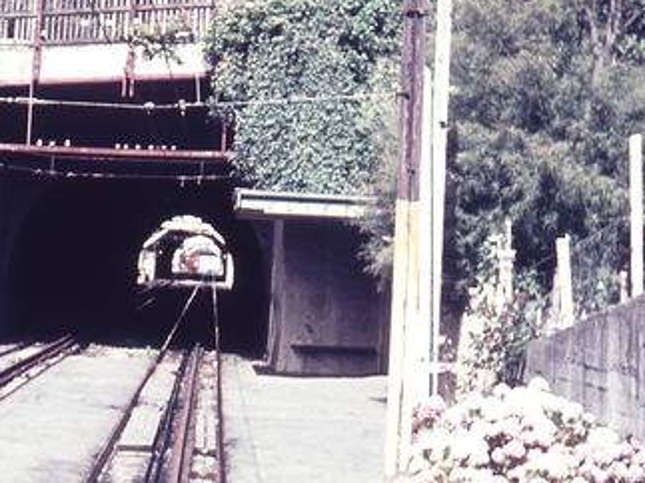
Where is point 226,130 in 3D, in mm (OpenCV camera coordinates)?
(-1887, -2184, 26184)

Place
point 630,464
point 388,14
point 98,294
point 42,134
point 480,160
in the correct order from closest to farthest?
1. point 630,464
2. point 480,160
3. point 388,14
4. point 42,134
5. point 98,294

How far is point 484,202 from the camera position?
1879 cm

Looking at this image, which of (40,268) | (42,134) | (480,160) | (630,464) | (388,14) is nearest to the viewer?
(630,464)

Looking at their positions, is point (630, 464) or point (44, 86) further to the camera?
point (44, 86)

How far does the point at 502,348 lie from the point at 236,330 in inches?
938

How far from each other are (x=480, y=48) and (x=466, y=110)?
0.86 metres

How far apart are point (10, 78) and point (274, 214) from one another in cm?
753

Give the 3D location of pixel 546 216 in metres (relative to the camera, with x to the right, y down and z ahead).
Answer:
(2.96, -0.34, 18.30)

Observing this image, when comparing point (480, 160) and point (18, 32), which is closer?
point (480, 160)

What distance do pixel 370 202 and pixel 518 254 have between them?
296cm

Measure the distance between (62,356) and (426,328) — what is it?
14.0m

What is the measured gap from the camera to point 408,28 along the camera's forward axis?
1276 cm

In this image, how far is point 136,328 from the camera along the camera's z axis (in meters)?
39.2

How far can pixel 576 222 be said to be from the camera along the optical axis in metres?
18.3

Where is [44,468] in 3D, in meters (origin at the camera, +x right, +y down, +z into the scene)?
(-2.65, 2.18, 12.58)

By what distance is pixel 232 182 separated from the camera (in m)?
32.7

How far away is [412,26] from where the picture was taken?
12.7 metres

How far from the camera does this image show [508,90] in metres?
18.2

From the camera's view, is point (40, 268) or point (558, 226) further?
point (40, 268)

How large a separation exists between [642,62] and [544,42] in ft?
6.52

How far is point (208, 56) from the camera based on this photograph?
82.3 ft

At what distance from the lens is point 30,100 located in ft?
85.8
